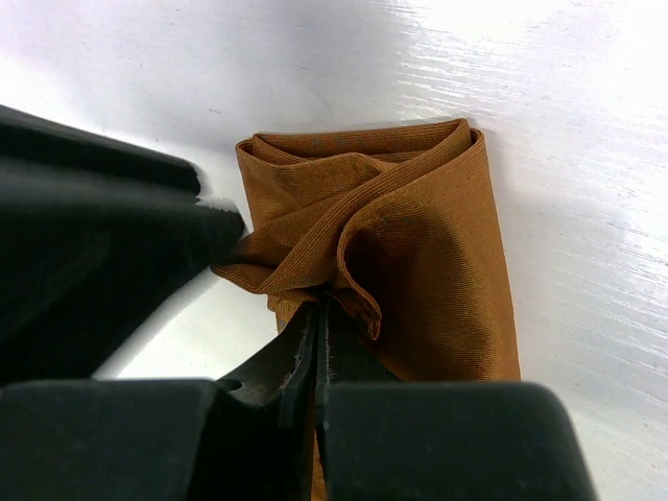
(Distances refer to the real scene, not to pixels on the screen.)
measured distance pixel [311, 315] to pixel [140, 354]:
17.3 cm.
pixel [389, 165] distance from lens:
11.1 cm.
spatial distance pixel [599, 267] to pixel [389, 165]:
6.2 cm.
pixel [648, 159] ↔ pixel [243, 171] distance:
11.1 cm.
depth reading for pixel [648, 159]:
9.4 cm.
